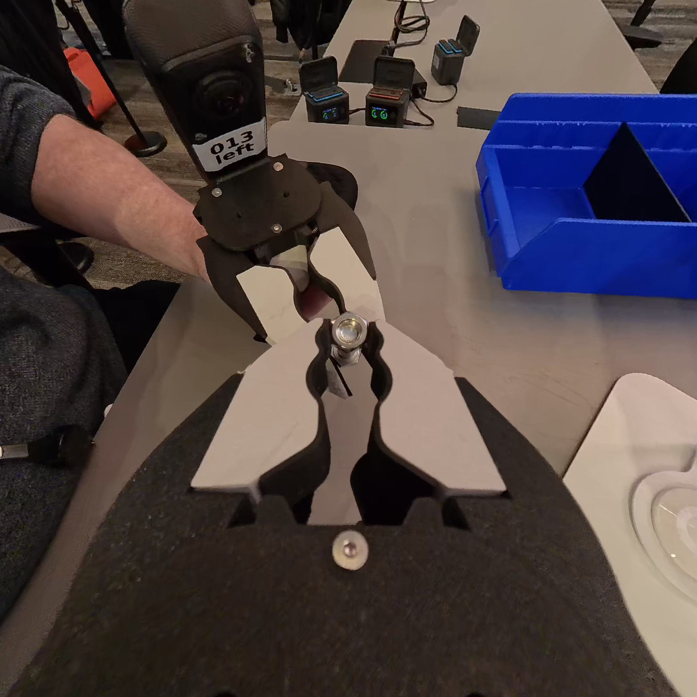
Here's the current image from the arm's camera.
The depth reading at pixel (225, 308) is 13 inches.
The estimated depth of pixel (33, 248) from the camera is 15 inches.
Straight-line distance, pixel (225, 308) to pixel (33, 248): 12 inches.
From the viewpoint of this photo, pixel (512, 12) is 34 inches away.
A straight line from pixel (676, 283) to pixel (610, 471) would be 8 inches long.
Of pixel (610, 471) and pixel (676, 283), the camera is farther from pixel (676, 283).
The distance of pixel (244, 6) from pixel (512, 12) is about 50 inches.
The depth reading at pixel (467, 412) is 3 inches.
